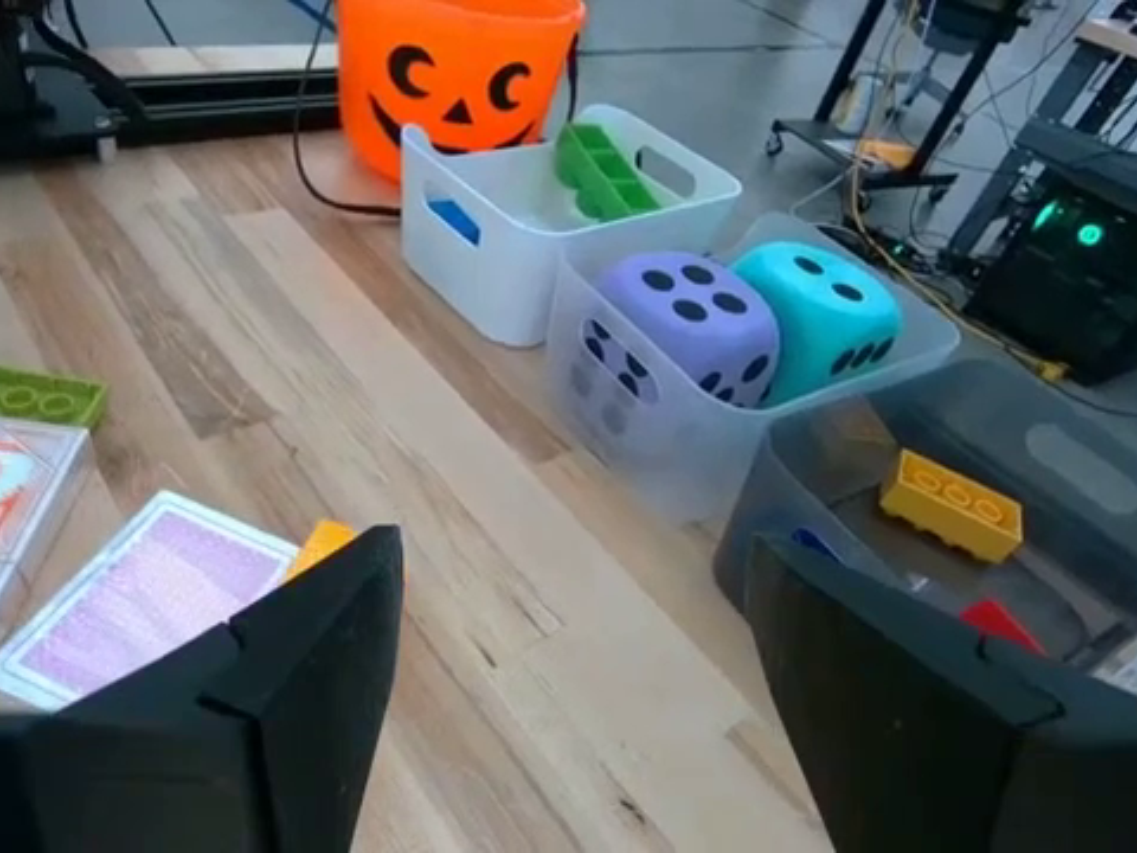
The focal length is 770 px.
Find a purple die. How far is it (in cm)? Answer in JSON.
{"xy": [697, 309], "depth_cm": 36.2}
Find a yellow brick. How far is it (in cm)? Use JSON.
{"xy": [948, 505], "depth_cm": 38.8}
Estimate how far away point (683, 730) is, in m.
0.297
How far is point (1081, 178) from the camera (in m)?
2.312
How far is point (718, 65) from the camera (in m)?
4.181
